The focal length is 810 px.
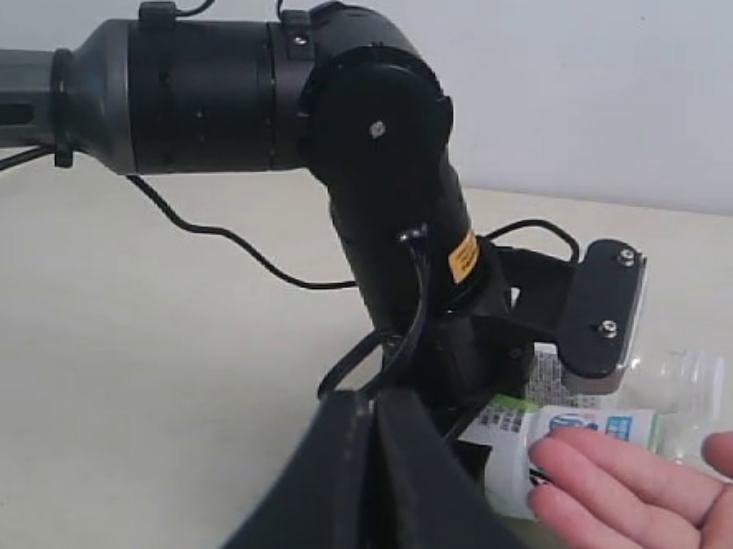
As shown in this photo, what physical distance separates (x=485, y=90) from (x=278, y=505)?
0.684m

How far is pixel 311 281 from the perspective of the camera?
68.7cm

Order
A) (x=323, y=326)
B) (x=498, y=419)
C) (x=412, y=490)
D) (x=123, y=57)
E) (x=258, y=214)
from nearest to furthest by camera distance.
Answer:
(x=412, y=490) → (x=123, y=57) → (x=498, y=419) → (x=323, y=326) → (x=258, y=214)

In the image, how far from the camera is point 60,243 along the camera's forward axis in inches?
31.89

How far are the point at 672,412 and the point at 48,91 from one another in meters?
0.347

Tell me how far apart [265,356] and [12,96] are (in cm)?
33.6

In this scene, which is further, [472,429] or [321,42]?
[472,429]

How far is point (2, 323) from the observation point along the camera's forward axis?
0.698 m

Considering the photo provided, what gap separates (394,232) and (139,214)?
0.568 metres

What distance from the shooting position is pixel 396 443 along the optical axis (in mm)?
99

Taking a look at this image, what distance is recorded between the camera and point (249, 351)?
61.6 centimetres

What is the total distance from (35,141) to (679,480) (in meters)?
0.284

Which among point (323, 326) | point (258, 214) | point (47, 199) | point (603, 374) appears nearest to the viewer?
point (603, 374)

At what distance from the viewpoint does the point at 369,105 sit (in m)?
0.300

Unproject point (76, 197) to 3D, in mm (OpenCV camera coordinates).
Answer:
(-320, -86, 902)

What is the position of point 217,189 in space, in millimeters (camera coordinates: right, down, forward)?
(-160, -92, 872)

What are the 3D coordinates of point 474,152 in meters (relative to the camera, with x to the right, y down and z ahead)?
(0.103, -0.117, 0.777)

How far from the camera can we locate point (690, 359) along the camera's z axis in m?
0.467

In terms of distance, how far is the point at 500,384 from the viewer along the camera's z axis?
0.382 metres

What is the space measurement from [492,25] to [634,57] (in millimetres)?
122

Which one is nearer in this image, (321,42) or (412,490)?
(412,490)

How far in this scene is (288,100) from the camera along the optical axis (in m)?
0.305

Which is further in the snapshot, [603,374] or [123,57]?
[603,374]
